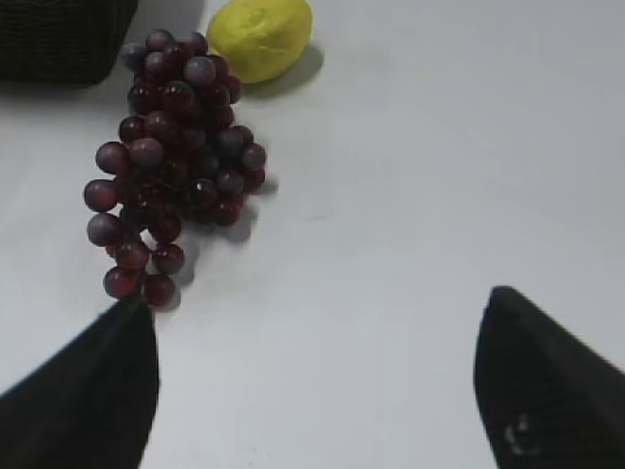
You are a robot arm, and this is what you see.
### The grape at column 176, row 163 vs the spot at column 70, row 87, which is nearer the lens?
the grape at column 176, row 163

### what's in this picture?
a bunch of dark red grapes and a yellow fruit that looks like a lemon sit on a white surface near a dark object in the corner, with two blurry black gripper fingers in front.

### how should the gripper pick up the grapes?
grip them gently so the soft fruit doesn't get squashed or pulled off the bunch.

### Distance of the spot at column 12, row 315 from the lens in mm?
~371 millimeters

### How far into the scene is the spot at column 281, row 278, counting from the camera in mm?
~381 millimeters

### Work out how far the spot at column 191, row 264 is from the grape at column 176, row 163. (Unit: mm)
~66 millimeters

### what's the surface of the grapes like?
they're smooth and a bit shiny, with small light reflections on them.

